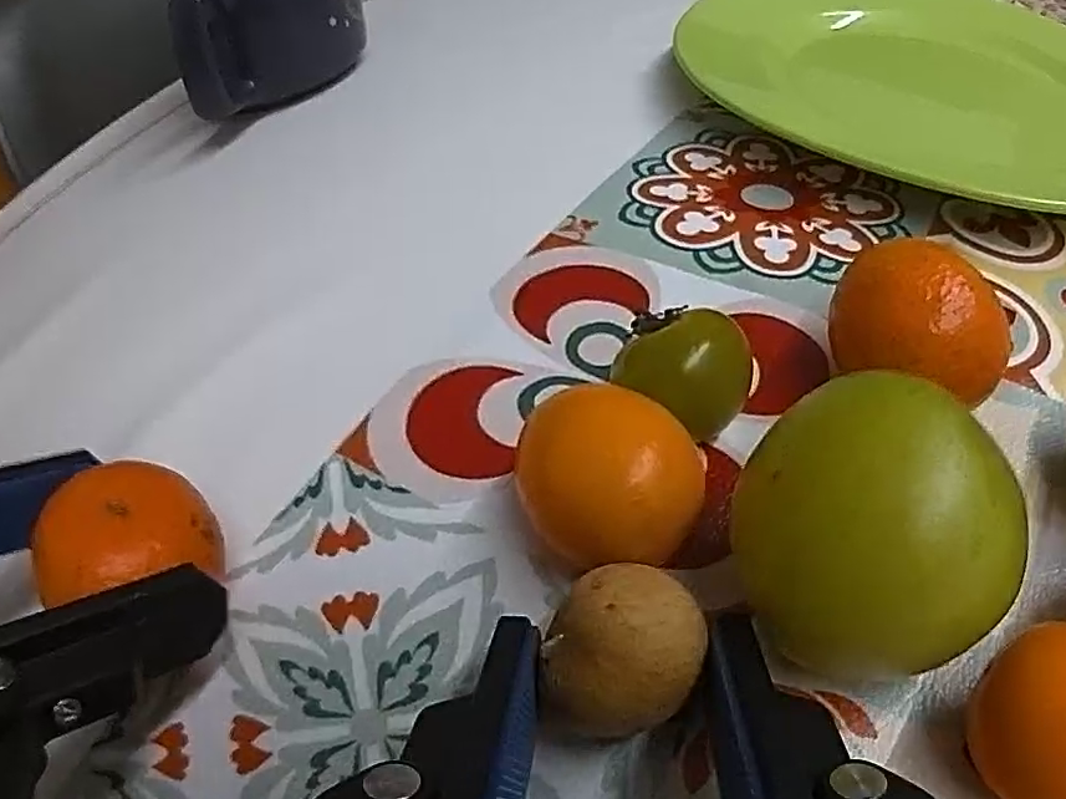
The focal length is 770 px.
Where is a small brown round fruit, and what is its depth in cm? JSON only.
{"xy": [625, 649], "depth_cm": 10.3}
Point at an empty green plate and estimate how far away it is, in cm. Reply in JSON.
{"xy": [942, 92], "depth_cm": 26.5}
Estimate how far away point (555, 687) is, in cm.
10.7
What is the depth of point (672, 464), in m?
0.13
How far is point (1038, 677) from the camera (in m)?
0.10
